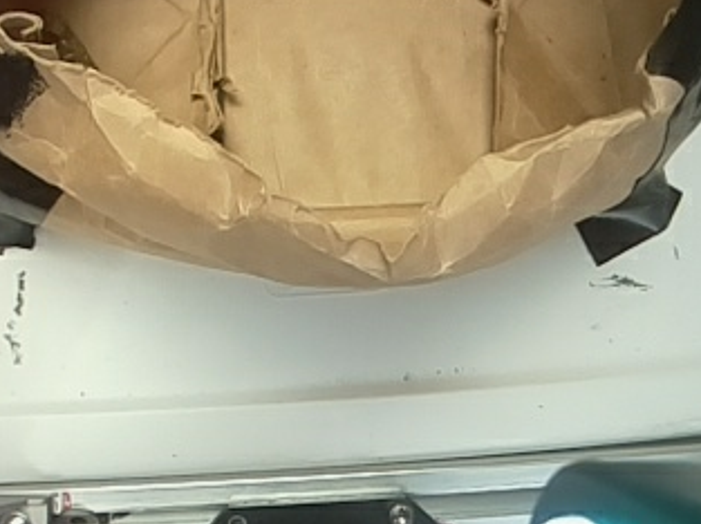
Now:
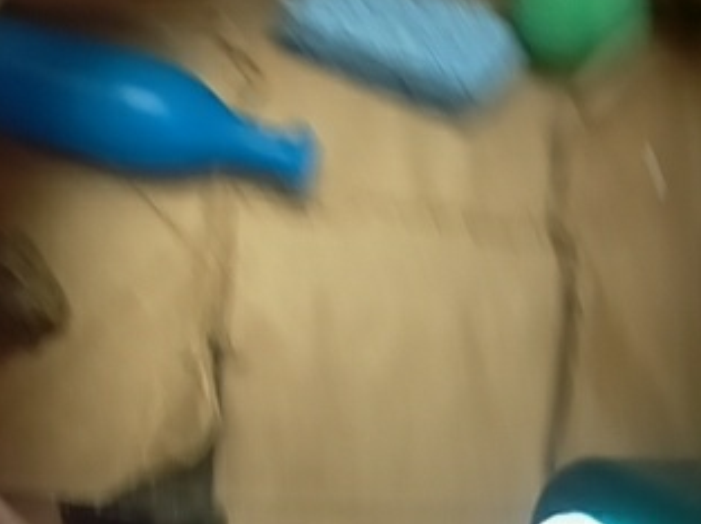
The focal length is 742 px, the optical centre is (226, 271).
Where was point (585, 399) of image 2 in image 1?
[516, 110]
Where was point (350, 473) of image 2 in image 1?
[332, 183]
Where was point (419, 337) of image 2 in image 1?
[379, 75]
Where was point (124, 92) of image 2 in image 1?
out of view
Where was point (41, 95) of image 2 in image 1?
out of view
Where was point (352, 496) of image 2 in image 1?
[336, 200]
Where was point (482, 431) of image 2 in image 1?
[435, 143]
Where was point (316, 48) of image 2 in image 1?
out of view
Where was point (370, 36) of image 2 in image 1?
out of view
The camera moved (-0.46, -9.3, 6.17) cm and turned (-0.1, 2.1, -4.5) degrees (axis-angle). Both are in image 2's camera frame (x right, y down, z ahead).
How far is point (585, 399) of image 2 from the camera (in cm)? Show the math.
In image 1: (516, 110)
Lens distortion: too large to triangulate
Depth ~ 22.3 cm
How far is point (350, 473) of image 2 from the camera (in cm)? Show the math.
In image 1: (332, 183)
Lens distortion: small
Without the rotation = (332, 183) rotated by (0.1, -2.1, 4.5) degrees = (311, 190)
Disparity in y = 190 - 473 = -283 px
Pixels from centre = 190 - 271 = -81 px
Depth = (focal length * move down - pixels from centre * move ahead) / disparity = (742 * (-9.3) - (-81) * 6.17) / (-283) = (-6900.6 - (-499.77)) / (-283) = -6400.83 / (-283) = 22.6 cm
